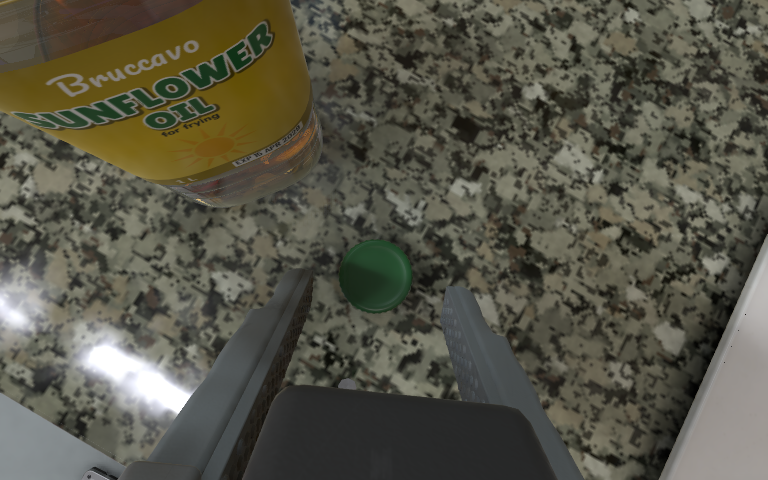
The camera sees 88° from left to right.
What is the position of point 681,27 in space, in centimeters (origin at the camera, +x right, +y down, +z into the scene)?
(17.4, -12.4, 23.1)

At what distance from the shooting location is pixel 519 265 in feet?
0.688

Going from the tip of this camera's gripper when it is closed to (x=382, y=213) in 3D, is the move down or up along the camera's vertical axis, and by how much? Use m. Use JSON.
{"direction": "up", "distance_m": 0.038}

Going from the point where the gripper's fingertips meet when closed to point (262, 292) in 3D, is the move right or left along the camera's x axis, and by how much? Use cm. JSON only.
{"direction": "left", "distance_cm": 6.0}

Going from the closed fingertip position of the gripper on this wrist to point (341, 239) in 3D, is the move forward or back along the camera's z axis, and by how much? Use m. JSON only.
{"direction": "forward", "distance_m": 0.040}

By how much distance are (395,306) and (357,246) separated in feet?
0.111

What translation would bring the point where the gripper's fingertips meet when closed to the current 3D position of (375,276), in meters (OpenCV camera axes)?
(-0.002, -0.006, 0.021)

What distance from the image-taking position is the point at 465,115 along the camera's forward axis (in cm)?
21.8

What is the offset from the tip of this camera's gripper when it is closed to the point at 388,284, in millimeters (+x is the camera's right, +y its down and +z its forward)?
(5, -2, 21)

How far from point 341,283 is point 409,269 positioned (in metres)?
0.033

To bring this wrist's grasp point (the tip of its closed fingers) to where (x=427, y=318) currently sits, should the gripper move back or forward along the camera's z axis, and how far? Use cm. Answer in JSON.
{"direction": "forward", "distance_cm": 3.7}

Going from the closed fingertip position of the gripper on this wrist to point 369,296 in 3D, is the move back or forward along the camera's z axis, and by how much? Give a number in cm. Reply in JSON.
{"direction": "forward", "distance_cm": 2.0}

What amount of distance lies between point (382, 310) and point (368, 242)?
33 mm

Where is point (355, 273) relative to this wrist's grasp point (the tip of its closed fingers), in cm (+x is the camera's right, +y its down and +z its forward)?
(-1.1, -0.8, 2.0)

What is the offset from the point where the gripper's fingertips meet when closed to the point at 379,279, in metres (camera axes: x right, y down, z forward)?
(0.000, -0.005, 0.021)

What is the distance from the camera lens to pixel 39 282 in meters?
0.197

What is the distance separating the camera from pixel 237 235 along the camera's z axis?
8.04 inches

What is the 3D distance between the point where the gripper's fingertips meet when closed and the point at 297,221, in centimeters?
6.7

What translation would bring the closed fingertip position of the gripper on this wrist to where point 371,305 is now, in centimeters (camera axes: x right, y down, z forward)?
(-0.3, 0.7, 1.9)

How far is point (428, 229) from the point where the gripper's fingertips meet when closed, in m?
0.058
